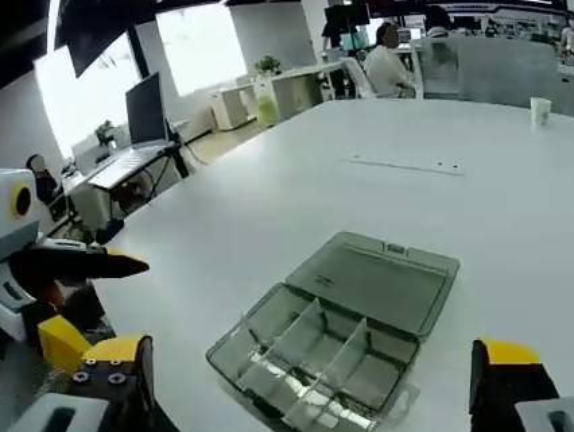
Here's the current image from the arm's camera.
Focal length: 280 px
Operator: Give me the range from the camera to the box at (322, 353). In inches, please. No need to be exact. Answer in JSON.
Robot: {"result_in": 10}
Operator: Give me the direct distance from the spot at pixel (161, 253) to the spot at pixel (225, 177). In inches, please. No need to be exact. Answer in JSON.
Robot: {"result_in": 12}
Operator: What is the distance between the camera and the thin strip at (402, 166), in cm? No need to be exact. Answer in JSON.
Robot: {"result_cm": 55}
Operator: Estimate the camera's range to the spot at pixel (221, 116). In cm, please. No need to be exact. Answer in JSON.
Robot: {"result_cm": 485}
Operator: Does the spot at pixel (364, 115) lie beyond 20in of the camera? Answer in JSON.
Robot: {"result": true}
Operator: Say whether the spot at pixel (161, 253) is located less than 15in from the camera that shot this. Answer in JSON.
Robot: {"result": false}
